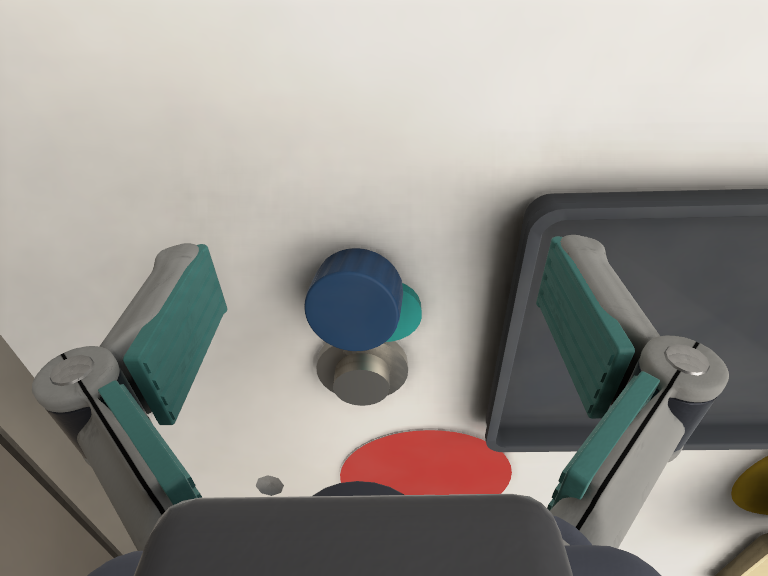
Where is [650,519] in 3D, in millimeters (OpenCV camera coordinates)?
(190, 165, 326)

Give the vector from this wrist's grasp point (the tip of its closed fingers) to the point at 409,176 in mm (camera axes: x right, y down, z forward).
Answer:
(10, -35, 24)

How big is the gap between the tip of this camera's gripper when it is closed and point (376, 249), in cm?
4.5

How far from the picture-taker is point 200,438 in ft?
0.865

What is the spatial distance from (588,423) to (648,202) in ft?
0.459

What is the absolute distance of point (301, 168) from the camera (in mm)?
159

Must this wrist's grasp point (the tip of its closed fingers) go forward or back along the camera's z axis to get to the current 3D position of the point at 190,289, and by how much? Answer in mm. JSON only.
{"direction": "back", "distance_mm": 19}

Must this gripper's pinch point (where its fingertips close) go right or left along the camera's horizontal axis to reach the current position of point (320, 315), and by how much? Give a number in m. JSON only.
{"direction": "left", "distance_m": 0.023}

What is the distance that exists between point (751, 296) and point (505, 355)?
0.346 feet

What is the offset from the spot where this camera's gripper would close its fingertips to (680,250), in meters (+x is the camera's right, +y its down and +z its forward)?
(0.116, -0.010, 0.040)

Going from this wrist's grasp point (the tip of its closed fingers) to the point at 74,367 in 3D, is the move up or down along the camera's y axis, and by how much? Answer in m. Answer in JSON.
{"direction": "down", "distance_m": 0.021}

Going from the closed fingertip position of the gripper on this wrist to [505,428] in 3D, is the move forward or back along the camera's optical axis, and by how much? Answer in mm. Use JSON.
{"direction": "forward", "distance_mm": 108}

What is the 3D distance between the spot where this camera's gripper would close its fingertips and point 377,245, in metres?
0.044

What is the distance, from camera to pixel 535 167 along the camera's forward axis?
15.8 cm

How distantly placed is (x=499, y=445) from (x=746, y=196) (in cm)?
15.2

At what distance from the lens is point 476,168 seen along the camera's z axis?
0.159m

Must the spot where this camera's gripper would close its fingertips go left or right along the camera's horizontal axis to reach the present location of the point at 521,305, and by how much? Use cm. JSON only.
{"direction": "right", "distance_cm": 5.4}

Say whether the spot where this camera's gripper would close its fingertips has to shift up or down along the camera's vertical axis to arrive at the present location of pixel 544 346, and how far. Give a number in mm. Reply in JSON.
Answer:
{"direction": "down", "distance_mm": 32}

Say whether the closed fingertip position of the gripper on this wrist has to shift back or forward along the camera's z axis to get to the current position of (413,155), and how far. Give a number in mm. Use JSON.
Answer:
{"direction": "forward", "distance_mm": 19}

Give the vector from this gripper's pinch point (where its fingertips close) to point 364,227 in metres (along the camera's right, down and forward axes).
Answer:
(-0.006, -0.018, 0.037)
